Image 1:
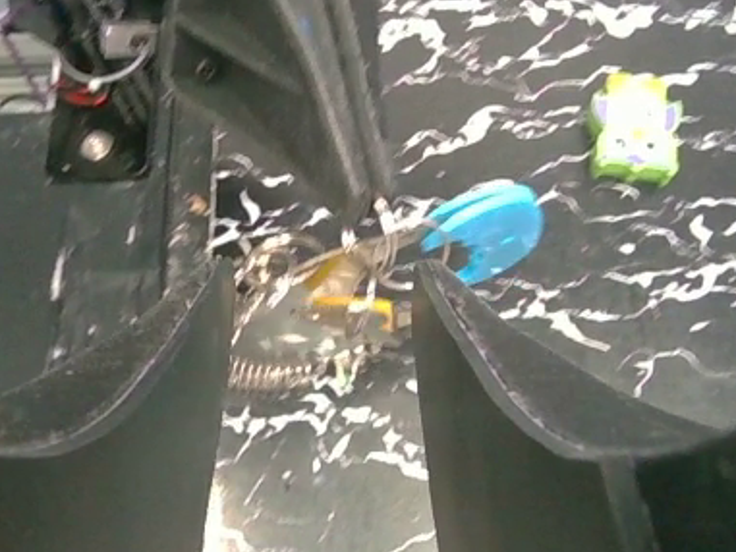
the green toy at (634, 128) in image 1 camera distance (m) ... 0.478
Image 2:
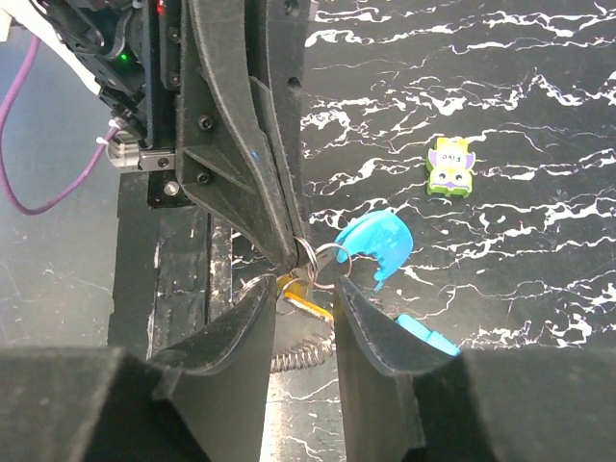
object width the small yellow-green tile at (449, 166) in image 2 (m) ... 0.054
